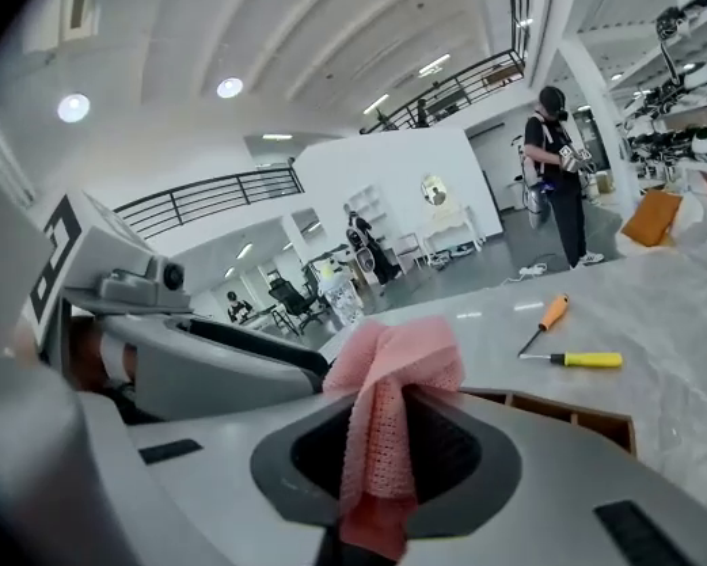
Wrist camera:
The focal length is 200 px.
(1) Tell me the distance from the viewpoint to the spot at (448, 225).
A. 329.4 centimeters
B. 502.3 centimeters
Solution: A
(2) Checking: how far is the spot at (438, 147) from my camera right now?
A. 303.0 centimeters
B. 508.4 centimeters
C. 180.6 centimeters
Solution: A
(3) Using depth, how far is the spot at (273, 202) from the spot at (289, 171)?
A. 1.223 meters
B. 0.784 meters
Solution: A
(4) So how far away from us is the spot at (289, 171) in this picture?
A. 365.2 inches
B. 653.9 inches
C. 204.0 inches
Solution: C
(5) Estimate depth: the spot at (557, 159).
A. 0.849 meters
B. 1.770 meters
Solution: A
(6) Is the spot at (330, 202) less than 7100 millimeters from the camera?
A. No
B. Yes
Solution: B
